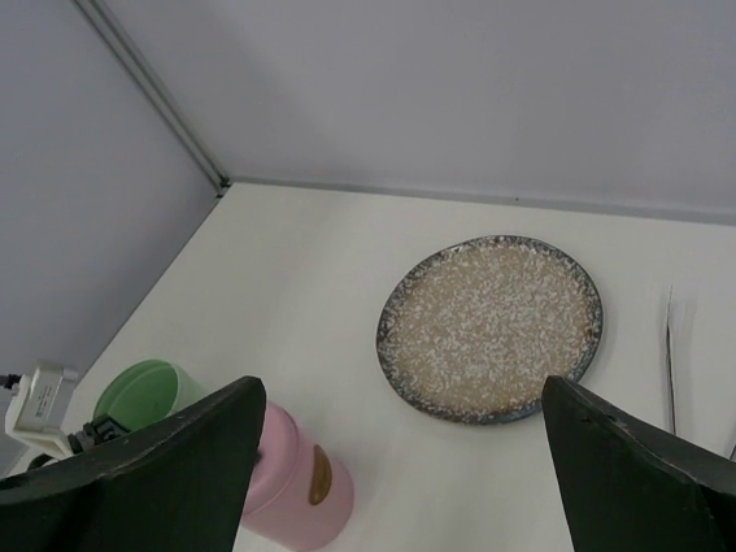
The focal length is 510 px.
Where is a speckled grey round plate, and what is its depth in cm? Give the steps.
Position in the image: (500, 312)
Opposite edges: (401, 396), (576, 261)
Size in pixels = √((576 - 401)² + (396 - 261)²) = 221 px
Physical size ≈ 27.4 cm
Depth = focal length · physical size / size in pixels = 510 · 27.4 / 221 = 63.2 cm
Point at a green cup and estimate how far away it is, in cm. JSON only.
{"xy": [153, 388], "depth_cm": 58.7}
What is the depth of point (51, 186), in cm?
77.7
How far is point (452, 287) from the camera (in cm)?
68.1
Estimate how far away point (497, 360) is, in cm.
60.1
